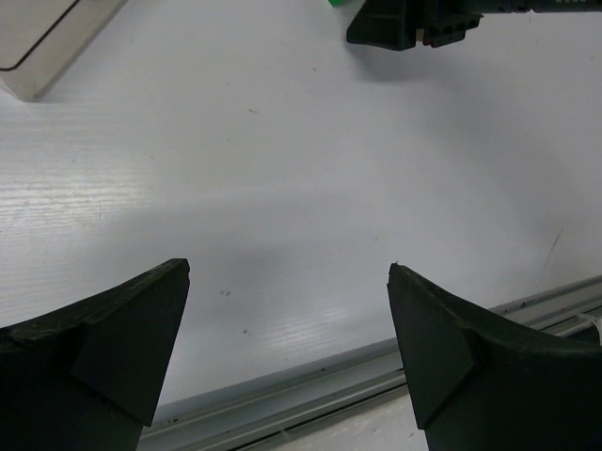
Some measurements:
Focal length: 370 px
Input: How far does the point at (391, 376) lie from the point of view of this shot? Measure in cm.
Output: approx. 41.2 cm
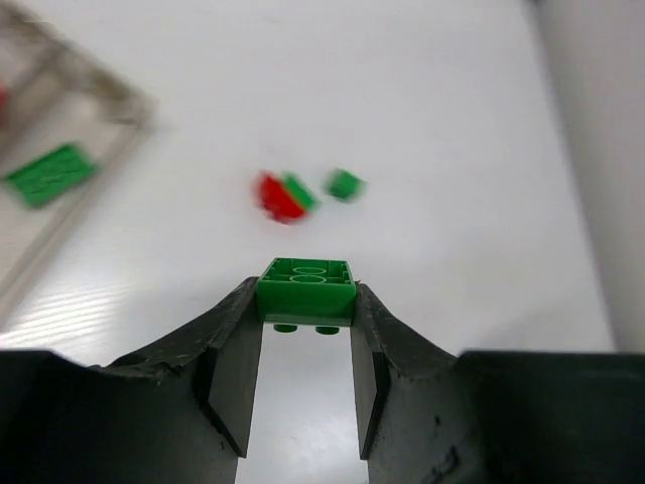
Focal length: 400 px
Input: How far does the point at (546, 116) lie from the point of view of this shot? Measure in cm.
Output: approx. 66.3 cm
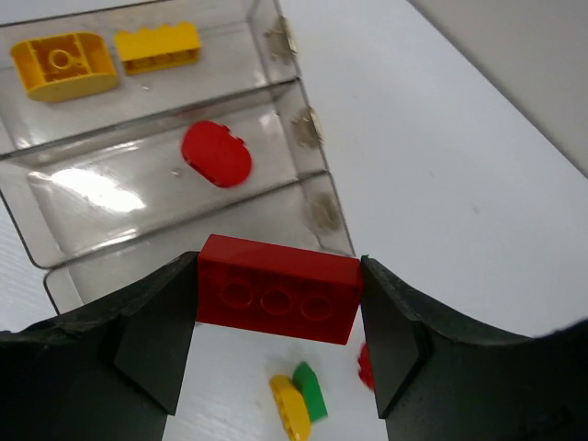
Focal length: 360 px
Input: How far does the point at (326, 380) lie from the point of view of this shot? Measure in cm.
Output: approx. 38.6 cm
